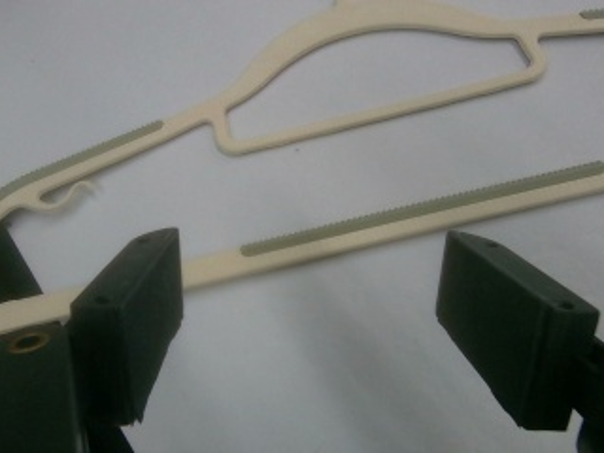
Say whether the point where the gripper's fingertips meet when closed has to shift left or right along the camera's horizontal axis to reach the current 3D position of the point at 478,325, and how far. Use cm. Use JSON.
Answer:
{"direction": "right", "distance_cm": 3.6}

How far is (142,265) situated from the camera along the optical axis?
0.079m

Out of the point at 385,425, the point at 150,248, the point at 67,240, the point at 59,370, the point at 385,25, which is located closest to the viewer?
the point at 59,370

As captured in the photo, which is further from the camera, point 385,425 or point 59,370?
point 385,425

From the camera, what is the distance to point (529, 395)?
73 millimetres

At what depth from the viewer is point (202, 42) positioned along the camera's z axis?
219 mm

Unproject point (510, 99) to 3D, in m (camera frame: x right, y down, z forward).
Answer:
(0.094, -0.058, 0.192)

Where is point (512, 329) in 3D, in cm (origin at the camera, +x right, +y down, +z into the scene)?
(3.8, 1.9, 7.8)

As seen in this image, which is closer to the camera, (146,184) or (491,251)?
(491,251)

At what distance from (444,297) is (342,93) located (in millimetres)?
130

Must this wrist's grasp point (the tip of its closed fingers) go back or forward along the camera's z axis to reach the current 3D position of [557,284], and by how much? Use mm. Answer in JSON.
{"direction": "back", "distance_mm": 35}

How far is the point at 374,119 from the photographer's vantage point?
19.3cm

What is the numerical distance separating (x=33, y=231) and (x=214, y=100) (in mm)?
107

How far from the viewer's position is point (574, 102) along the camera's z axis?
18.9 centimetres

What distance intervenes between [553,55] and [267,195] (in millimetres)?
149

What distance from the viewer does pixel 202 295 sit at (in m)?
0.169

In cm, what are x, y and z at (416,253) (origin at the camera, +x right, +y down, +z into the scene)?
(4.6, 1.1, 17.0)

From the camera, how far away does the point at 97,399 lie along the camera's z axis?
0.066 meters

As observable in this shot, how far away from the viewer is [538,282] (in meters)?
0.077

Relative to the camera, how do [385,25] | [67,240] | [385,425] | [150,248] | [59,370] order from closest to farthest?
[59,370], [150,248], [385,425], [67,240], [385,25]

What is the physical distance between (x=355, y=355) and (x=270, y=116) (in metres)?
0.116

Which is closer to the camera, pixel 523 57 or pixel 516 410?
pixel 516 410

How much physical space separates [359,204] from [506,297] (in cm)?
10.3

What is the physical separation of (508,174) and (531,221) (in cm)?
2.2

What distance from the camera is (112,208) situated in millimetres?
186

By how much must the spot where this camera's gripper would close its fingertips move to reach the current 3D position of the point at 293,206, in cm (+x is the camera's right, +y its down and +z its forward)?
(-0.5, -1.5, 6.8)

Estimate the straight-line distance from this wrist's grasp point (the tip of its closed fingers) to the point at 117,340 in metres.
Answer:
0.058
